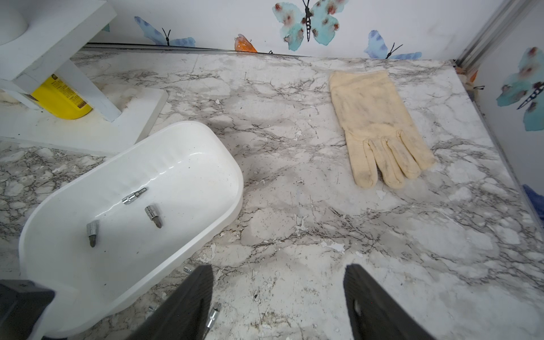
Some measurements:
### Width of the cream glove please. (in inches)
5.2 in

